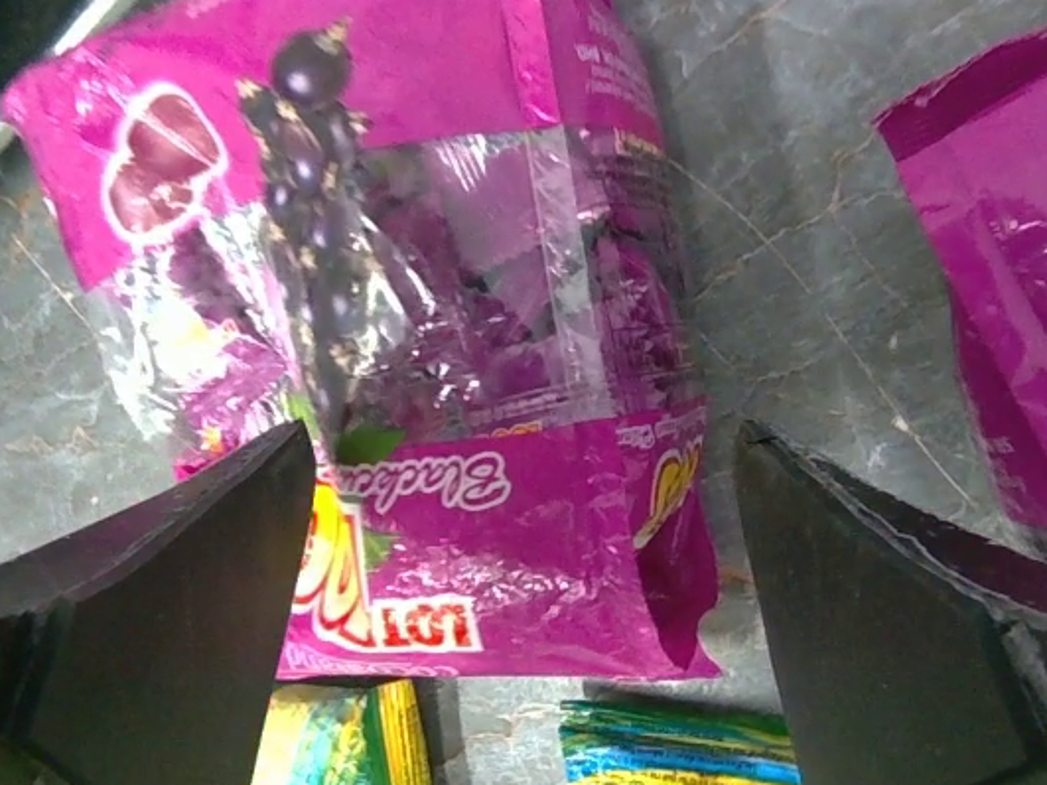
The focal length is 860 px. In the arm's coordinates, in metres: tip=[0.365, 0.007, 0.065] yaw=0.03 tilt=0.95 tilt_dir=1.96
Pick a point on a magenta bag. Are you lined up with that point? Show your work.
Magenta bag: at (351, 162)
Going straight down, the gripper lands at: (521, 440)
Offset right in the picture ≈ -0.026 m
Offset up in the picture ≈ 0.048 m
Picture right, in the arm's axes = (cos(yaw), sin(yaw)) = (cos(0.03), sin(0.03)) = (1.000, 0.030)
Picture up, in the arm's axes = (-sin(yaw), cos(yaw)) = (-0.030, 1.000)
Move = offset right × picture right + offset up × picture up = -0.026 × (1.000, 0.030) + 0.048 × (-0.030, 1.000) = (-0.027, 0.047) m
New position = tip + move = (0.365, 0.007) + (-0.027, 0.047) = (0.338, 0.054) m
Length of the move = √((-0.027)² + 0.047²) = 0.054 m
Lined up (within 0.02 m)? 0.054 ≥ 0.02, so no
